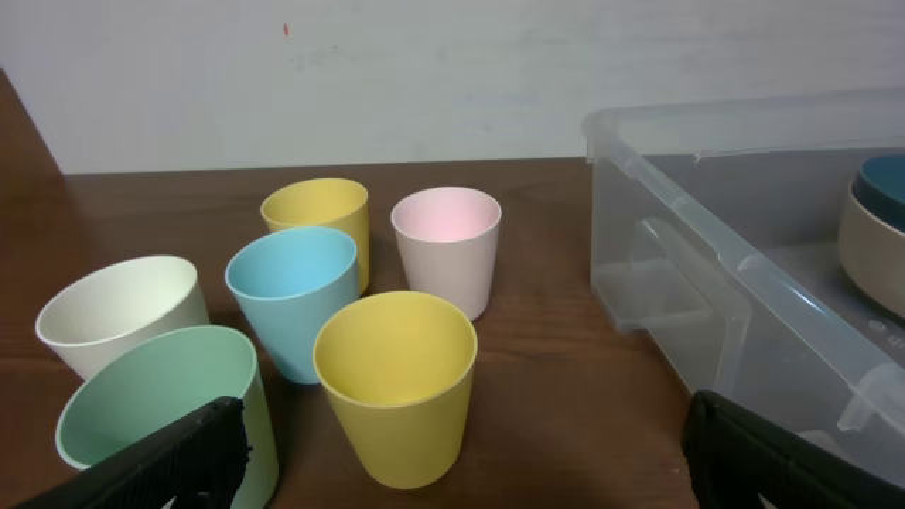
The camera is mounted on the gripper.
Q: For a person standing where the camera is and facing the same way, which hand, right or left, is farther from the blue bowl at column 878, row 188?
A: Left.
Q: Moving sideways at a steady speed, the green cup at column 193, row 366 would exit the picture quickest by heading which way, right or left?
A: Left.
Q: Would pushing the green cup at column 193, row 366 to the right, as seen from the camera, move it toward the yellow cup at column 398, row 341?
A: Yes.
